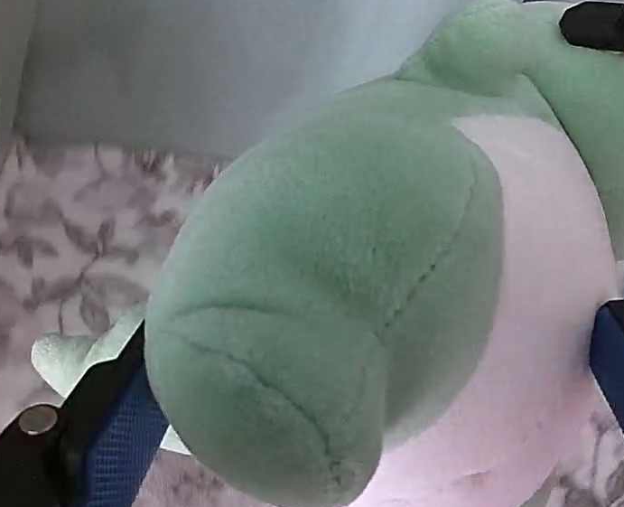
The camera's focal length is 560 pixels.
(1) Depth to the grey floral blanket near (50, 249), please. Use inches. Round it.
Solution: 12 in, roughly.
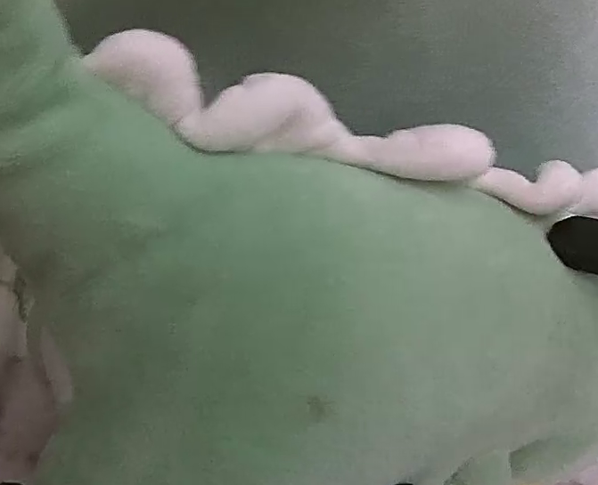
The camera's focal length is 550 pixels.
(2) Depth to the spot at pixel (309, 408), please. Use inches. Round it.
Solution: 4 in, roughly.
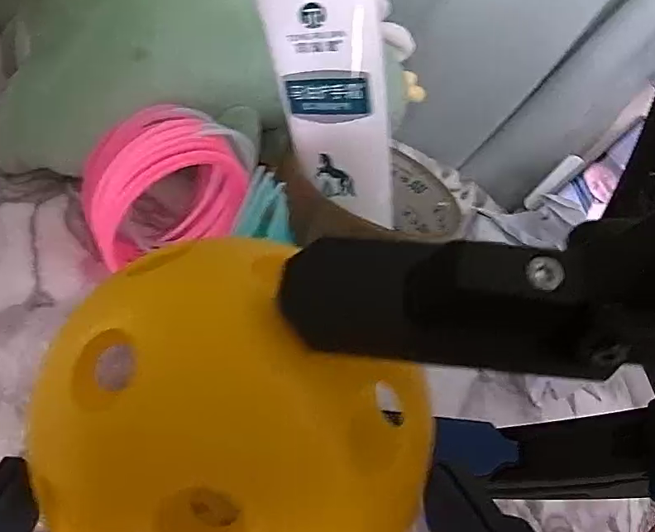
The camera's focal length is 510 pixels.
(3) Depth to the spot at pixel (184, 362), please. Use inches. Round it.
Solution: 3 in, roughly.
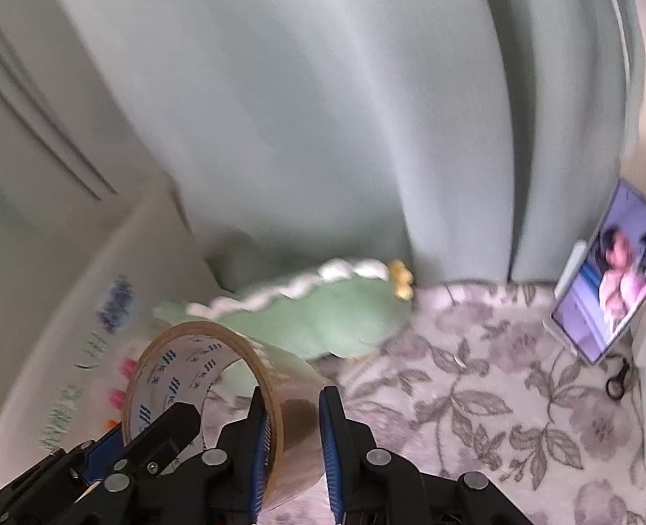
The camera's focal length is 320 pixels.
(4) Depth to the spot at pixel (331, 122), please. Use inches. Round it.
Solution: 10 in, roughly.
